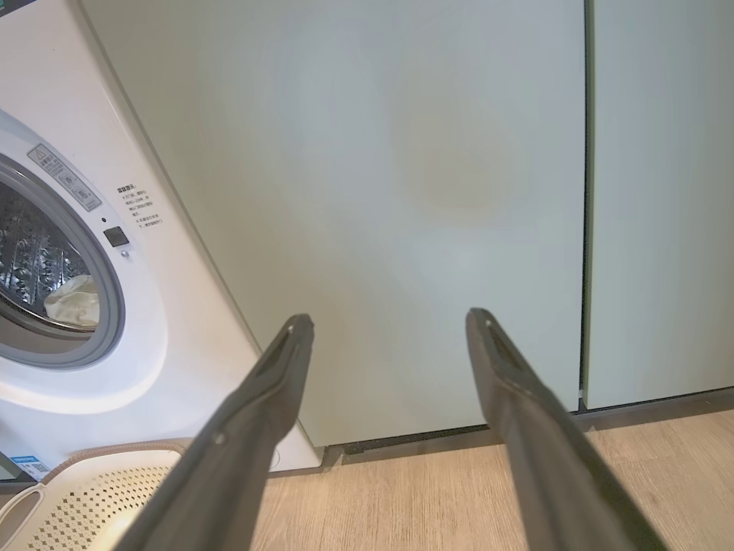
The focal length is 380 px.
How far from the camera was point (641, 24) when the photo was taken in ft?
0.92

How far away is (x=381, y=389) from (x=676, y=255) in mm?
384

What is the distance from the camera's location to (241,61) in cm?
31.9

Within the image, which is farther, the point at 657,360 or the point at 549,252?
the point at 657,360

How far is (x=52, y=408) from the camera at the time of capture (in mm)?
589

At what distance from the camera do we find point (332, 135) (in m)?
0.34

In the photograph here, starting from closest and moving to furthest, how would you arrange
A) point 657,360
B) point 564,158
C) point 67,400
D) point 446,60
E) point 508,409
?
point 508,409 → point 446,60 → point 564,158 → point 657,360 → point 67,400

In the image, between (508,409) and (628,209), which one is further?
(628,209)

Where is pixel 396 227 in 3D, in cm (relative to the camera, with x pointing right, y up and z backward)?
(3.0, 5.0, -38.7)

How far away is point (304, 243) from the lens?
40.3 cm

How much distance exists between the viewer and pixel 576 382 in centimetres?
48.1

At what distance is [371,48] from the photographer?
0.31 m

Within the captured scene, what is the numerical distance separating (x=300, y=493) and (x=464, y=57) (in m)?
0.65

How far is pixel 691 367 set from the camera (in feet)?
1.50

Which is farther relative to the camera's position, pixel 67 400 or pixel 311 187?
pixel 67 400

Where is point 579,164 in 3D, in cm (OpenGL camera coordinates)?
(20.2, 10.6, -34.2)

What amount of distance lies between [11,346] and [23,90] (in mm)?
397

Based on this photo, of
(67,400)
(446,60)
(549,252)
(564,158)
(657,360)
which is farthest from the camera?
(67,400)

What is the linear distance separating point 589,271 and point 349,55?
0.33 metres

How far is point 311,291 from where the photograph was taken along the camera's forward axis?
0.43 meters

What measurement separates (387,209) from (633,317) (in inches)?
12.74

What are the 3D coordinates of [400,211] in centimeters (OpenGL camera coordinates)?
(3.3, 6.5, -37.8)

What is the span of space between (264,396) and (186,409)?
0.56m
